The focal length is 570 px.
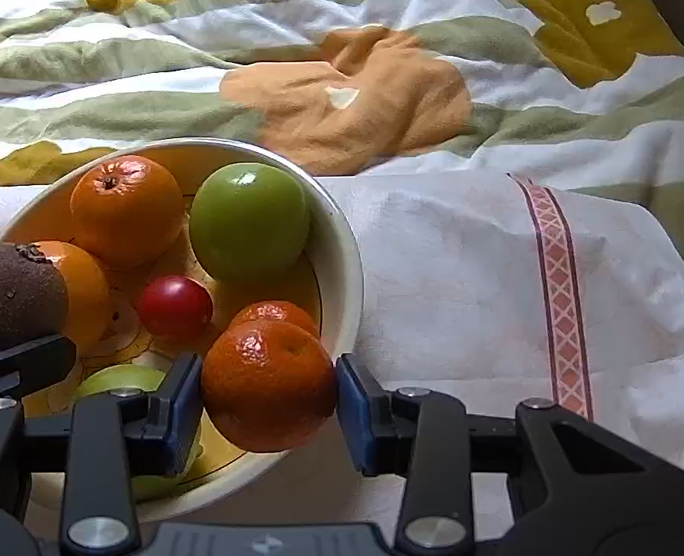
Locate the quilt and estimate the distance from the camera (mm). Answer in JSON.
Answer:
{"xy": [180, 12], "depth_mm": 729}

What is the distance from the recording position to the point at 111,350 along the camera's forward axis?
0.26 meters

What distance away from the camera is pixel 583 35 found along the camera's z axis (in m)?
0.64

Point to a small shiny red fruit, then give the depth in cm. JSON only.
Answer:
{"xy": [174, 305], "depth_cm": 23.9}

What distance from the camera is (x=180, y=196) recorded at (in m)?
0.27

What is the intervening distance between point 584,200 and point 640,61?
385mm

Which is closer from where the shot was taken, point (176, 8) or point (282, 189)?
point (282, 189)

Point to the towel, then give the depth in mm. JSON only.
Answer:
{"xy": [485, 256], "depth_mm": 273}

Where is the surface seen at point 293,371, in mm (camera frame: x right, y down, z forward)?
(-11, 21, 130)

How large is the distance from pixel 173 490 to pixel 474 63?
1.839 feet

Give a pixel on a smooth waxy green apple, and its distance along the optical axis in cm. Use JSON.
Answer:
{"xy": [250, 220], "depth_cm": 24.0}

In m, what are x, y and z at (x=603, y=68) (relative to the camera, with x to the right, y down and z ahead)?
(0.315, -0.236, 0.594)

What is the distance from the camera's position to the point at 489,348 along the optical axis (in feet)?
0.81

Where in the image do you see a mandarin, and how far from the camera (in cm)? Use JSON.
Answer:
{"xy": [268, 384], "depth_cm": 12.8}

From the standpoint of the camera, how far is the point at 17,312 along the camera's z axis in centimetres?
17.2

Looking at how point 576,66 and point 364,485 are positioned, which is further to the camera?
point 576,66

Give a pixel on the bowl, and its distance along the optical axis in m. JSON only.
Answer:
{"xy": [344, 250], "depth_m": 0.241}

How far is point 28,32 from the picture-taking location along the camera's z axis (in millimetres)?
800

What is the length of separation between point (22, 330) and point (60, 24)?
84.6 cm

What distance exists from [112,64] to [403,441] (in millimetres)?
758

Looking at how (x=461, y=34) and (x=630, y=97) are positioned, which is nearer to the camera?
(x=630, y=97)

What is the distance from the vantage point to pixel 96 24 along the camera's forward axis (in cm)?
76.1

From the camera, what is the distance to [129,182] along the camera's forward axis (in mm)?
258
